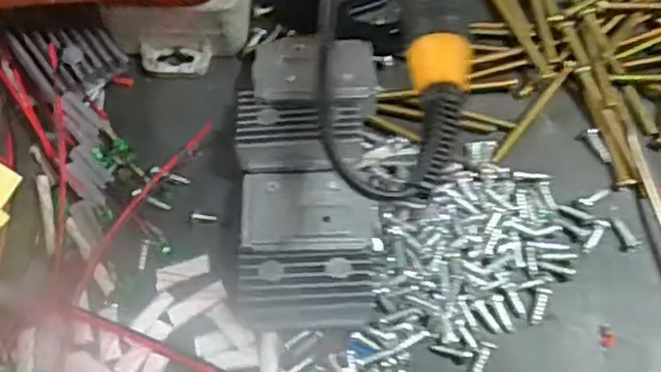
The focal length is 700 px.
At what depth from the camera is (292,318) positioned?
238mm

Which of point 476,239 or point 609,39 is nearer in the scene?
point 476,239

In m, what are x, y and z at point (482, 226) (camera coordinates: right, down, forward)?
(0.055, 0.015, 0.254)

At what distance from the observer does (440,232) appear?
252 mm

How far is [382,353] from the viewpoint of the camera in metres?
0.239

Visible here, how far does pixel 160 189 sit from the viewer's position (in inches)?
10.34

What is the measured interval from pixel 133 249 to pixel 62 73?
0.074m

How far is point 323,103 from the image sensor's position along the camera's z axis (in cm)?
26.1

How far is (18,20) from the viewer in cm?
27.2

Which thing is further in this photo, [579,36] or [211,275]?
[579,36]

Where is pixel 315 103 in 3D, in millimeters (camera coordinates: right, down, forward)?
(-6, -31, 261)

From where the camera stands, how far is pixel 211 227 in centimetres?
26.1

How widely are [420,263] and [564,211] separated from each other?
0.061 metres

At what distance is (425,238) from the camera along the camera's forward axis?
0.250 metres

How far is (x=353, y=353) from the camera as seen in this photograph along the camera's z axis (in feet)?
0.781

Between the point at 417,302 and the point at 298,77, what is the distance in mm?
94

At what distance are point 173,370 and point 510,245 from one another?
12.6 centimetres

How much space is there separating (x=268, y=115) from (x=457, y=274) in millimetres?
89

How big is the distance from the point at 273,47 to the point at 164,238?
0.087m

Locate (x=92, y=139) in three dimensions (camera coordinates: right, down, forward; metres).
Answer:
(-0.091, -0.018, 0.269)

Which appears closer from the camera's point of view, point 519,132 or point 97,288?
point 97,288
